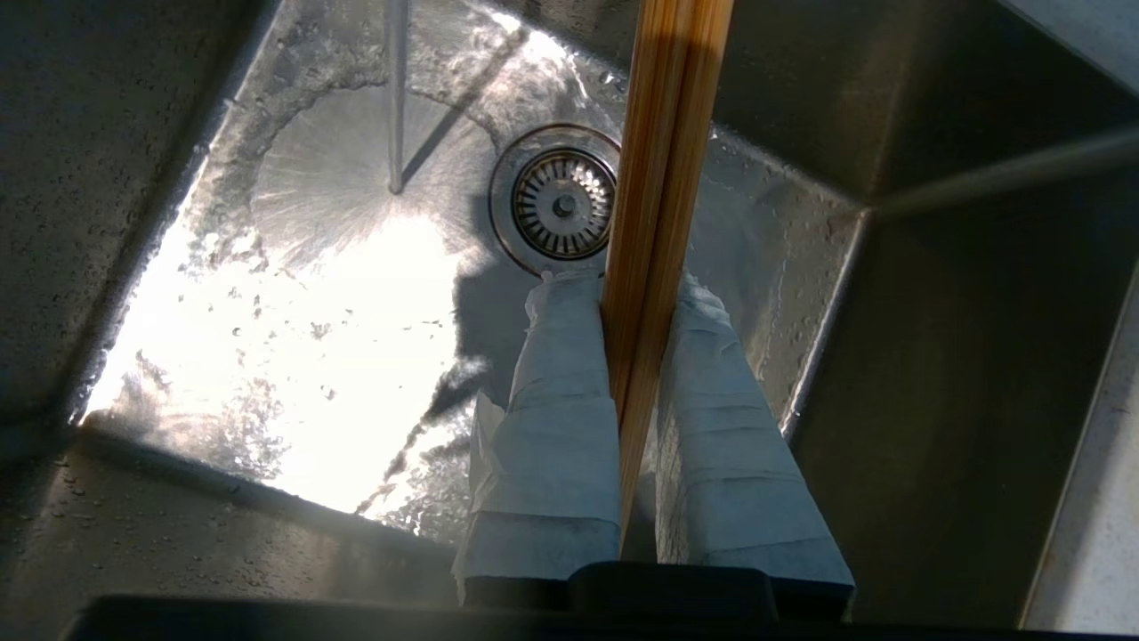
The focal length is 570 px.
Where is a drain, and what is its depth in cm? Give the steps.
Location: (552, 183)
Opposite edges: (545, 270), (558, 125)
Apparent size = sqrt((558 - 545)**2 + (270 - 125)**2) = 146 px
Physical size ~ 11.3 cm
Depth = focal length * physical size / apparent size = 570 * 11.3 / 146 = 44.1 cm
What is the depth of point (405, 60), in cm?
41.6
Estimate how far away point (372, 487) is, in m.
0.400
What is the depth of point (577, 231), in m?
0.439
